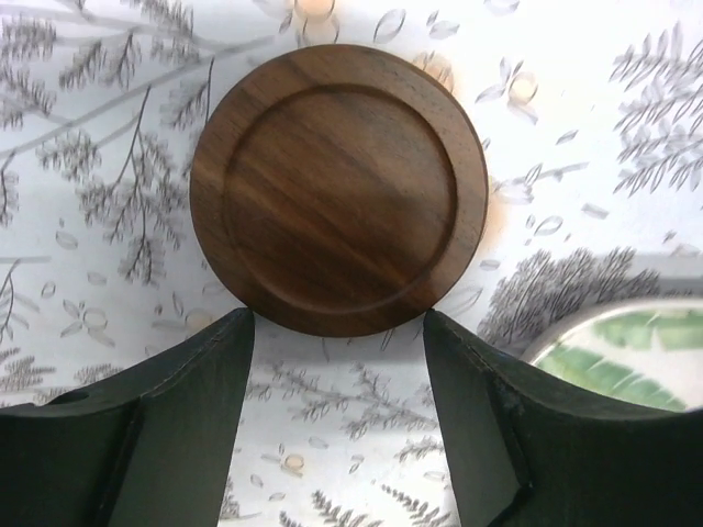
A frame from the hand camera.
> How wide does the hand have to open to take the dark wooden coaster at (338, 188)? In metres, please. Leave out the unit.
0.089
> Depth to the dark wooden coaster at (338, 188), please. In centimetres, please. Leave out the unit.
12.9
